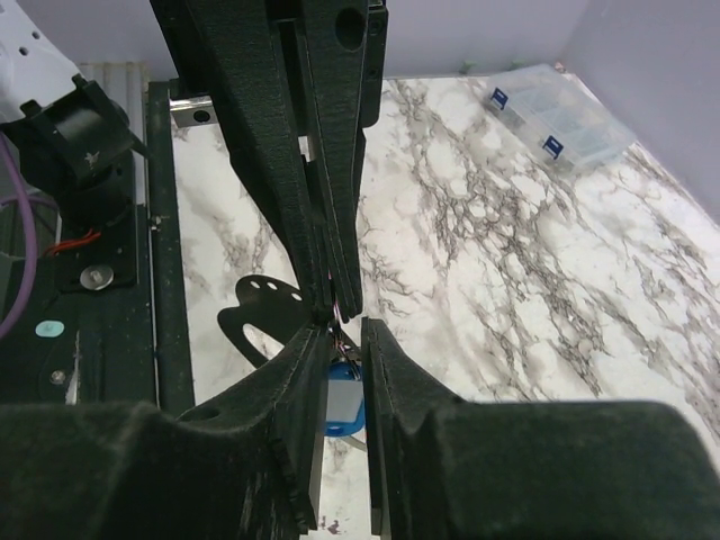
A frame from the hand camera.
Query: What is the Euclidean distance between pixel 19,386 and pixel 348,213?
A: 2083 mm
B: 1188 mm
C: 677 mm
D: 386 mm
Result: D
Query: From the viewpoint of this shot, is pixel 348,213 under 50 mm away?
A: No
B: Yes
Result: A
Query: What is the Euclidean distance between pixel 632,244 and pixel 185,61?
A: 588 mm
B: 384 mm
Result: A
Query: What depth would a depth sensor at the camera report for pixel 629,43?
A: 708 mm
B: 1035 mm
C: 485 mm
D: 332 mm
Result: A
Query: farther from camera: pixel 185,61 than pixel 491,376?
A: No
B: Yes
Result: A
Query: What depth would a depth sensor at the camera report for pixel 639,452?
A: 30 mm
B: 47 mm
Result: A
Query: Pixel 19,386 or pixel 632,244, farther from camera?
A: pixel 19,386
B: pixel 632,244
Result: B
